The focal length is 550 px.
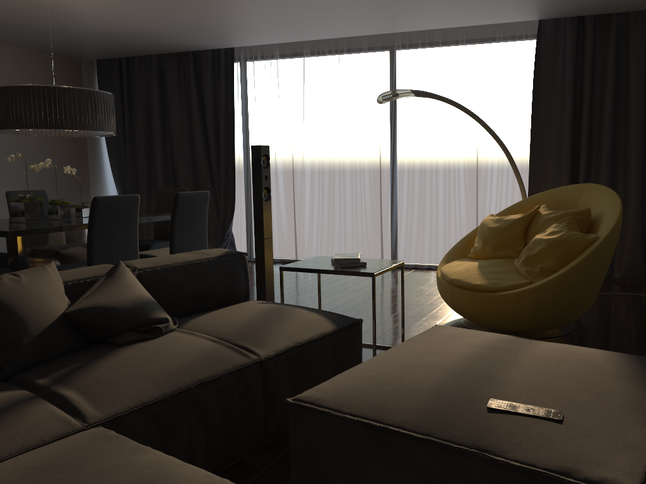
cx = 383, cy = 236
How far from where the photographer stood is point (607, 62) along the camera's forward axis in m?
5.17

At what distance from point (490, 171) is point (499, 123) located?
52 centimetres

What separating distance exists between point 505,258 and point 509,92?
2.52m

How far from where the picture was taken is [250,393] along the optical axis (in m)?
2.06

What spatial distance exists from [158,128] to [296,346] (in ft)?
17.8

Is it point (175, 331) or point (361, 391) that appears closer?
point (361, 391)

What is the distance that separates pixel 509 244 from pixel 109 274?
2675mm

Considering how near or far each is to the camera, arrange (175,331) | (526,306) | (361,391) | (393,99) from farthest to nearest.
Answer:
(393,99) > (526,306) > (175,331) > (361,391)

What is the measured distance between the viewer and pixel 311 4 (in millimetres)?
4652

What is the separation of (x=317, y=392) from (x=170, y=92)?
597cm

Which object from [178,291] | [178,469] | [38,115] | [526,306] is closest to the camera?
[178,469]

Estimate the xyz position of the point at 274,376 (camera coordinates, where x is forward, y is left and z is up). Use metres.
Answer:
(2.17, 0.43, -0.55)

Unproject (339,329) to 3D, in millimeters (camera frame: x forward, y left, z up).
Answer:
(2552, 207, -427)

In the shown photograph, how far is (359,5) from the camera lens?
4696mm

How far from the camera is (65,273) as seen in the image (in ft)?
7.85

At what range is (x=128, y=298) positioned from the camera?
2250 millimetres

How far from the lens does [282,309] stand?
270cm

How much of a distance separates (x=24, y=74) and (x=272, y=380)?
583cm

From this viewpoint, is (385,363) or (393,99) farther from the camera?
(393,99)

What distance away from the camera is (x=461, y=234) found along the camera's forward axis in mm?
6093

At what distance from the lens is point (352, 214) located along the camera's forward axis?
6.51m

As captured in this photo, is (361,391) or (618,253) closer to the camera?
(361,391)

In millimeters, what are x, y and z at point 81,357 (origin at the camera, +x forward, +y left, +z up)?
(1974, 1076, -429)
